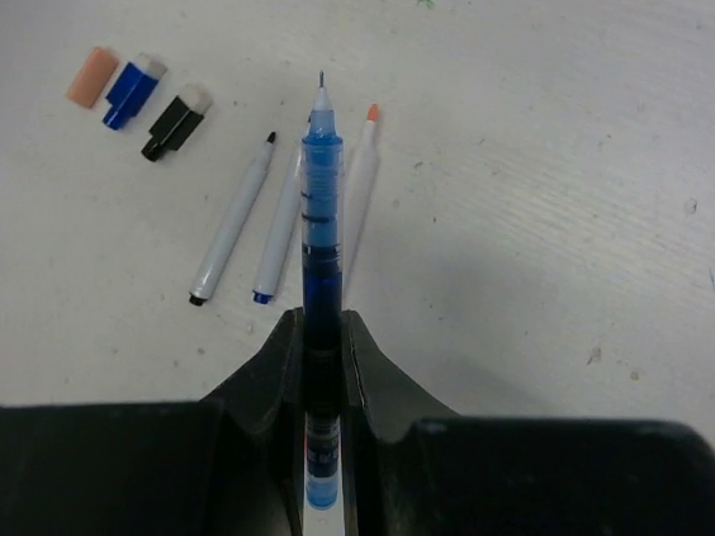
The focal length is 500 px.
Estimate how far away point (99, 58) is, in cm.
25.1
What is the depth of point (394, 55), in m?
0.213
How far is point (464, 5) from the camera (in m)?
0.204
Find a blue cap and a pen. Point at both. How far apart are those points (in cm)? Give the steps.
Blue cap: at (137, 80), depth ≈ 23.8 cm
Pen: at (211, 269), depth ≈ 23.0 cm
Offset across the image ≈ 9.8 cm
Depth offset = 23.8 - 23.0 = 0.8 cm
Straight-line distance = sqrt(offset across the image^2 + depth offset^2) = sqrt(9.8^2 + 0.8^2) = 9.8 cm
